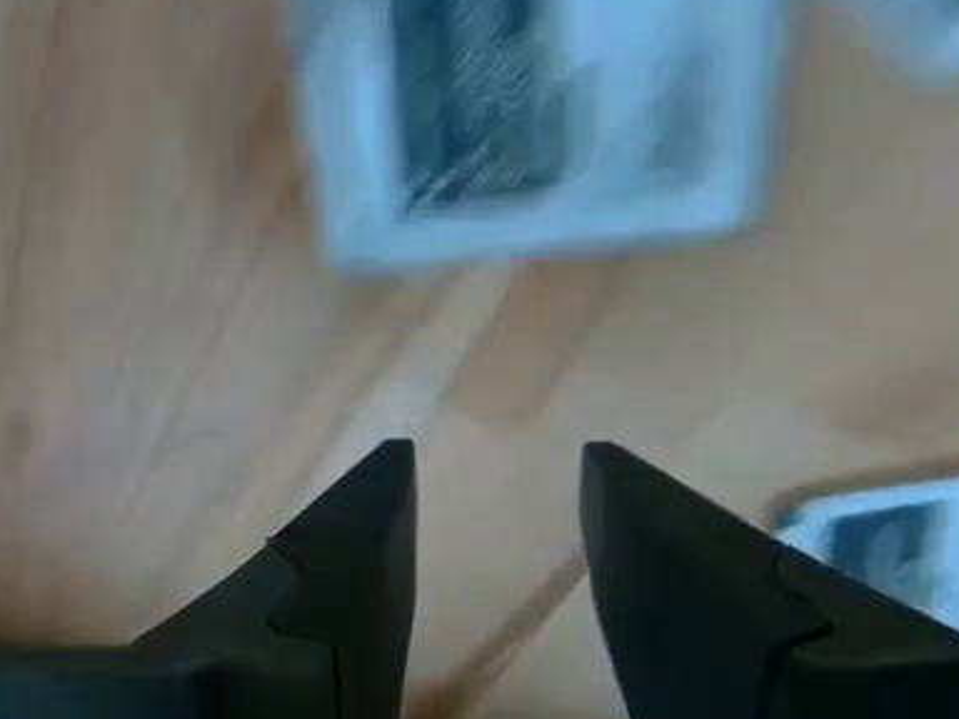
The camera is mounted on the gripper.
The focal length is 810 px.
What does the arm have to do, in the gripper's frame, to bring its fingertips to the dark label at pixel [475, 98]? I need it in centimetres. Leave out the unit. Use signs: + is right and up and forward.
[-0.5, +5.0, +0.8]
